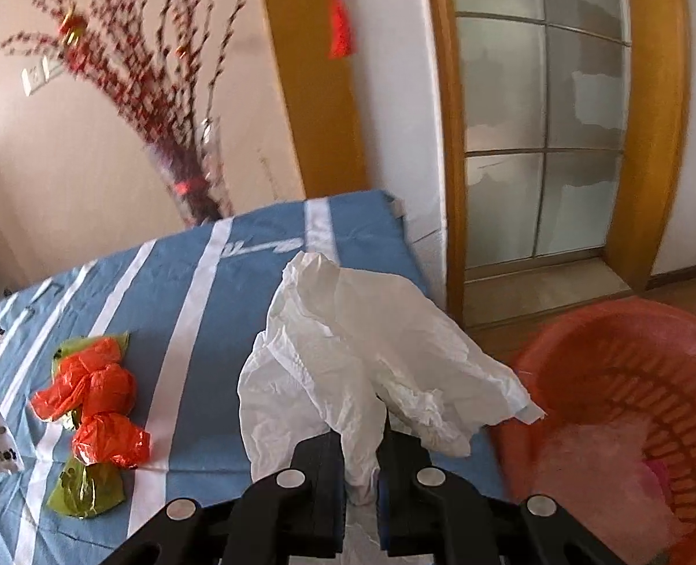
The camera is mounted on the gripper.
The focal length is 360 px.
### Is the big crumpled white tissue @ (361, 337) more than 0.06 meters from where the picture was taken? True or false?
True

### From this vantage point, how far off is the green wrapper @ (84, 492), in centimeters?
I'd estimate 16 centimeters.

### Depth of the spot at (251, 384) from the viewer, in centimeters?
It's about 10 centimeters away.

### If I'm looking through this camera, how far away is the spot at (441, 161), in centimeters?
86 centimeters from the camera.

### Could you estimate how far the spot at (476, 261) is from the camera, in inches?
It's roughly 57 inches from the lens.

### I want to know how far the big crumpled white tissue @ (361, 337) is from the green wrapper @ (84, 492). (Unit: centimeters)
Around 23 centimeters.

